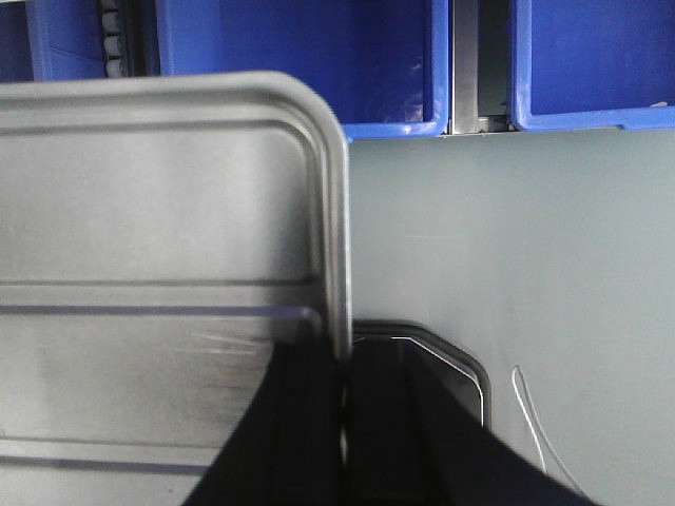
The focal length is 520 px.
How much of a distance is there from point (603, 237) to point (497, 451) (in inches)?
37.26

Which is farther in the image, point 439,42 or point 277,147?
point 439,42

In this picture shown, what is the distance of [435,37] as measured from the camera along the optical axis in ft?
1.947

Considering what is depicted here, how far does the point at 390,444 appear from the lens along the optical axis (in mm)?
87

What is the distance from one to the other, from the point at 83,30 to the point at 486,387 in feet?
3.082

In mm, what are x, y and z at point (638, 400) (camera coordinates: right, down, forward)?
(533, 291, 931)

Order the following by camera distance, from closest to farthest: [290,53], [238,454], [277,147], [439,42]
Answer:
[238,454] < [277,147] < [439,42] < [290,53]

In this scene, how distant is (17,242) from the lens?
13.5 cm

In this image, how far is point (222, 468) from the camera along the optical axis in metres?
0.076

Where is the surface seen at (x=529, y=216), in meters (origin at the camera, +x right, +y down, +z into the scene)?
(0.332, -0.034, 0.904)

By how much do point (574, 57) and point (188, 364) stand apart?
87.4cm

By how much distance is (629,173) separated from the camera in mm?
915

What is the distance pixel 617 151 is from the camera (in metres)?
0.916

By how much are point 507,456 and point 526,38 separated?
0.612 meters

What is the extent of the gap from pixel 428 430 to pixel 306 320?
2.05 inches

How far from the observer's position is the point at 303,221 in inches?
5.01

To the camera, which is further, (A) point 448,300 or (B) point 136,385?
(A) point 448,300

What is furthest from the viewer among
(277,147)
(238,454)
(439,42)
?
(439,42)

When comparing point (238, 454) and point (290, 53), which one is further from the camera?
point (290, 53)

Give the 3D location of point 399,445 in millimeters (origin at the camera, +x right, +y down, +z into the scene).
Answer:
(10, 35, 87)

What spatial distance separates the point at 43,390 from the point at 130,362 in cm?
2.9

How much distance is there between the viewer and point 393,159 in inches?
38.29

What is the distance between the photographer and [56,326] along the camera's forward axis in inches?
5.36
